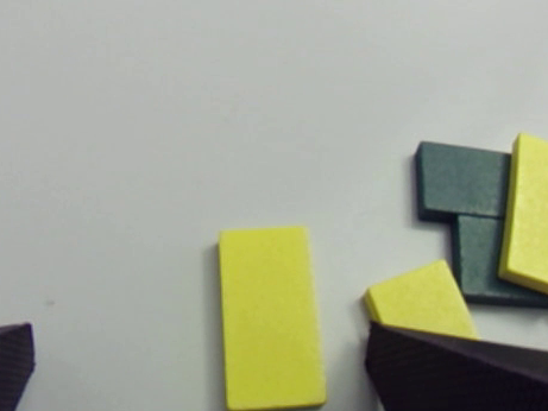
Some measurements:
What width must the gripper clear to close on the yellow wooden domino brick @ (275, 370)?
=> about 21 millimeters
